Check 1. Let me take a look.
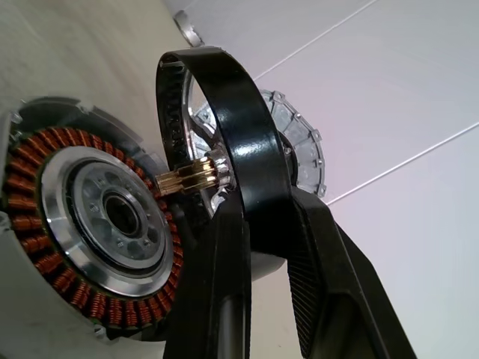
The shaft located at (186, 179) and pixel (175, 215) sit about 1.3 inches from each other.
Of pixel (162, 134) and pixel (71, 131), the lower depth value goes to pixel (71, 131).
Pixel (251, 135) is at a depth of 3.1 inches.
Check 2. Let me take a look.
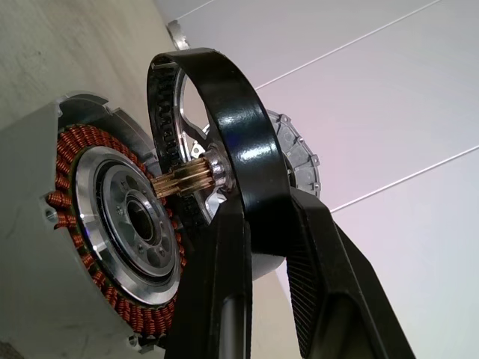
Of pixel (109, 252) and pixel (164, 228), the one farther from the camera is pixel (164, 228).
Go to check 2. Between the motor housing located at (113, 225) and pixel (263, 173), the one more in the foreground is pixel (263, 173).
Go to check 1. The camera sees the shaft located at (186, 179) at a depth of 5.2 inches.
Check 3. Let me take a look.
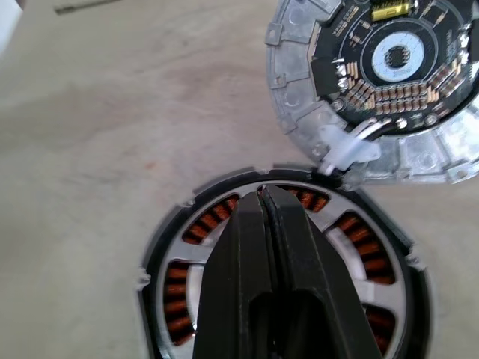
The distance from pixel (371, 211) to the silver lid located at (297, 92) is 2.1 inches.
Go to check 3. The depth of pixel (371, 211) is 4.3 inches.
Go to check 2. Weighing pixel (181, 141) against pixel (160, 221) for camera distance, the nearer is pixel (160, 221).
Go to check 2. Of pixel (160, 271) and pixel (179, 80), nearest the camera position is pixel (160, 271).
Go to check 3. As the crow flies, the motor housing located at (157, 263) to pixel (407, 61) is 4.6 inches.
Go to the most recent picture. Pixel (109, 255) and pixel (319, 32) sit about 5.2 inches from each other.
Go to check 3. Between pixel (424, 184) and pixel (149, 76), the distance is 8.2 inches.
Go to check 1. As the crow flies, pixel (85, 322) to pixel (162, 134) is 4.3 inches.
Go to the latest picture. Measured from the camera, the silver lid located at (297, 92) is 4.5 inches away.
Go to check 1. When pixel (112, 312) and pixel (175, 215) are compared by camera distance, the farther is pixel (175, 215).
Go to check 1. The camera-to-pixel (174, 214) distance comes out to 6.2 inches.
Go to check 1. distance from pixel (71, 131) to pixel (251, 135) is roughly 3.5 inches
